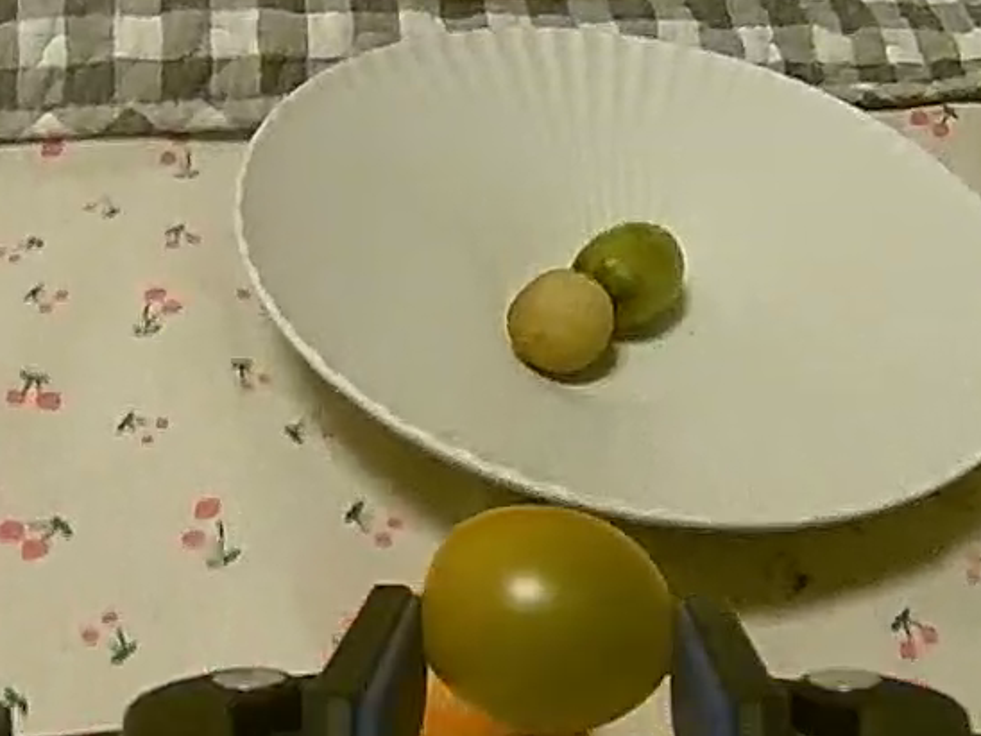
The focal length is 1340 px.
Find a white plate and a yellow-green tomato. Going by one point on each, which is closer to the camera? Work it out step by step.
White plate: pixel (801, 409), depth ≈ 33.3 cm
Yellow-green tomato: pixel (548, 618), depth ≈ 14.5 cm
Depths: 14.5 < 33.3
Closer: yellow-green tomato
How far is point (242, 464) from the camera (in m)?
0.297
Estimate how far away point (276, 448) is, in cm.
30.3
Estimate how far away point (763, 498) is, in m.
0.277
